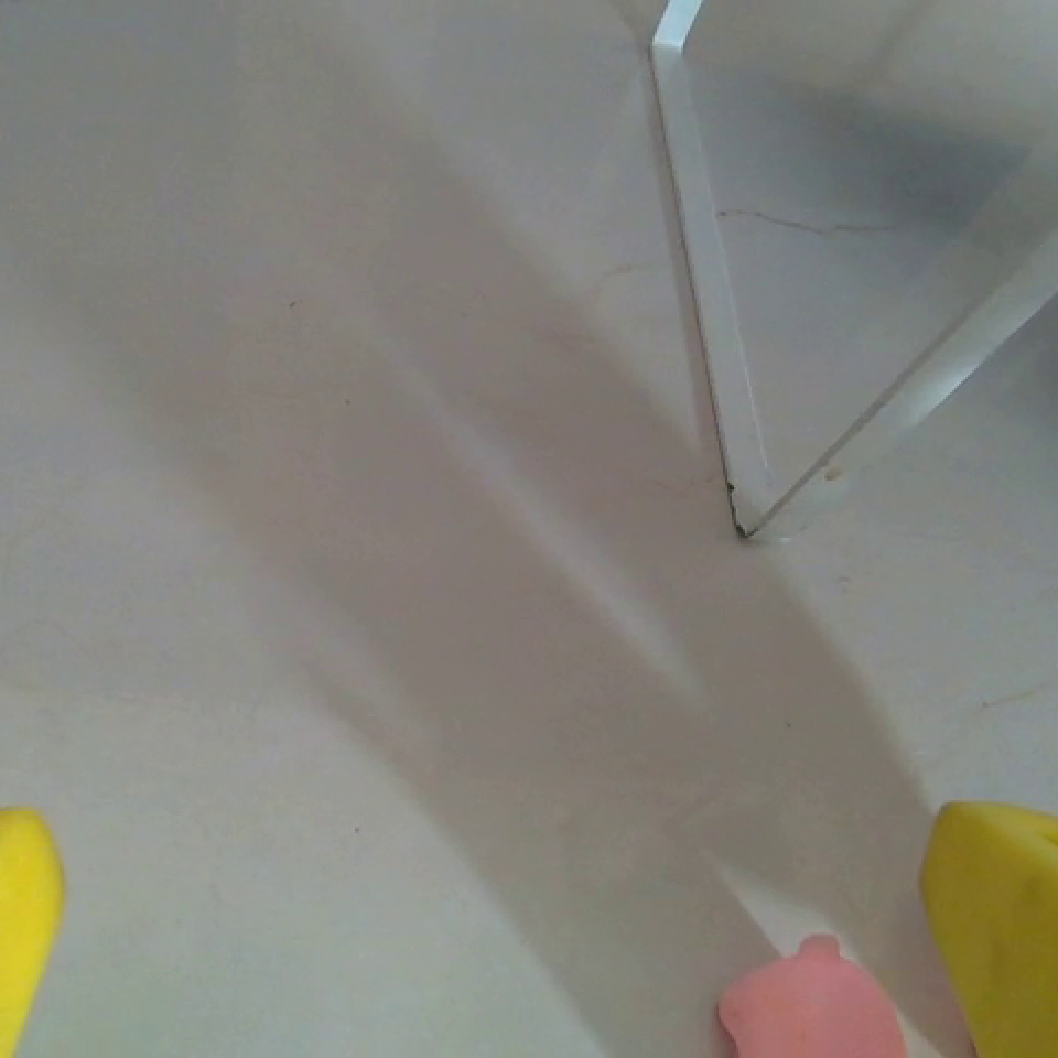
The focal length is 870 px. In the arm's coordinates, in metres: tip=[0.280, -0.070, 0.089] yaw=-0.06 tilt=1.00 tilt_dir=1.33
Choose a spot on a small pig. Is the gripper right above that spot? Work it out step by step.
Small pig: at (810, 1010)
Where the gripper would land: (375, 923)
Error right in the picture ≈ 0.071 m
Error up in the picture ≈ -0.014 m
Picture right, in the arm's axes = (cos(yaw), sin(yaw)) = (cos(-0.06), sin(-0.06)) = (0.998, -0.060)
Picture up, in the arm's axes = (-sin(yaw), cos(yaw)) = (0.060, 0.998)
Move = error right × picture right + error up × picture up = 0.071 × (0.998, -0.060) + (-0.014) × (0.060, 0.998) = (0.070, -0.018) m
New position = tip + move = (0.280, -0.070) + (0.070, -0.018) = (0.350, -0.088) m
Length of the move = √(0.070² + (-0.018)²) = 0.072 m
Lined up (within 0.02 m)? 0.072 ≥ 0.02, so no
